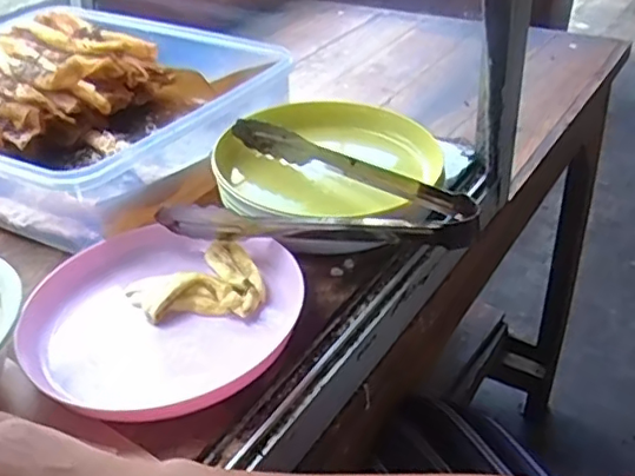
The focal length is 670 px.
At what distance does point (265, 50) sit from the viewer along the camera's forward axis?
0.661 metres

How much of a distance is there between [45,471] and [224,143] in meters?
0.341

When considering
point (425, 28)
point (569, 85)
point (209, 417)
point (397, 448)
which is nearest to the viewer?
point (209, 417)

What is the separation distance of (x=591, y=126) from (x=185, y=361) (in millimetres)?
720

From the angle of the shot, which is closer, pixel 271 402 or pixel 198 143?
pixel 271 402

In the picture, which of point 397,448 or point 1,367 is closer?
point 1,367

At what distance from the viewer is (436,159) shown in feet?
1.774

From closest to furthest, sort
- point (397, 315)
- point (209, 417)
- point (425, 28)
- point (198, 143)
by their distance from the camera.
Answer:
point (209, 417) → point (397, 315) → point (198, 143) → point (425, 28)

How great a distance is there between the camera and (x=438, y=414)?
523 millimetres

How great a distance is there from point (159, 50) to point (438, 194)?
1.346 feet

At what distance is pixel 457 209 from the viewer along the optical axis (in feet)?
1.487

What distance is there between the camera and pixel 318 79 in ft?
3.018

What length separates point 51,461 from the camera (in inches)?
11.67

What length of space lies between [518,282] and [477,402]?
1.471 feet

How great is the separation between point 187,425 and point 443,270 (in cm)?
23.0

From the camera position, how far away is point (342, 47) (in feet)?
3.363

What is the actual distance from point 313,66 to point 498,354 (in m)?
0.678

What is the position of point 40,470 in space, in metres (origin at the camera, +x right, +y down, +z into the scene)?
(-0.120, 0.100, 0.289)

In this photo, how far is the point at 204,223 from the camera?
0.489m

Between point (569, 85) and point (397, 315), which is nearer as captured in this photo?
point (397, 315)

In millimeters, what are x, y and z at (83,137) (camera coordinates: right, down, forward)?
(-232, -99, 660)

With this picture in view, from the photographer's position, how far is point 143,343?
1.407 ft

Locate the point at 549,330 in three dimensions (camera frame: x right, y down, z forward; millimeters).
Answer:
(431, 172, 1244)
